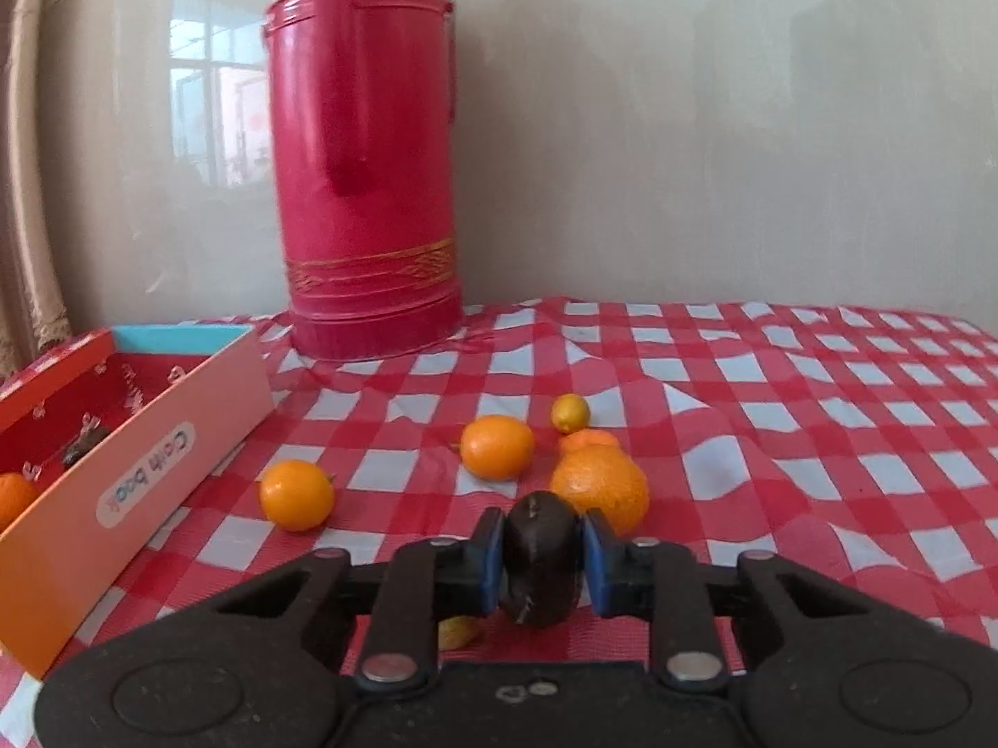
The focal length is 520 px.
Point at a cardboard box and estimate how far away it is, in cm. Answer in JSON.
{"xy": [175, 393], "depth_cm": 21.5}
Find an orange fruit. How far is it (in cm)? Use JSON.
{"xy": [604, 478], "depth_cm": 19.6}
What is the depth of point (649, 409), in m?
0.298
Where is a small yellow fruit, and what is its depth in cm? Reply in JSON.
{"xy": [569, 412], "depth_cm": 27.7}
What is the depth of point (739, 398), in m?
0.317
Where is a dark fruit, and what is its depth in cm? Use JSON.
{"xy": [542, 548], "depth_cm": 11.8}
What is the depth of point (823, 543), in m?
0.182
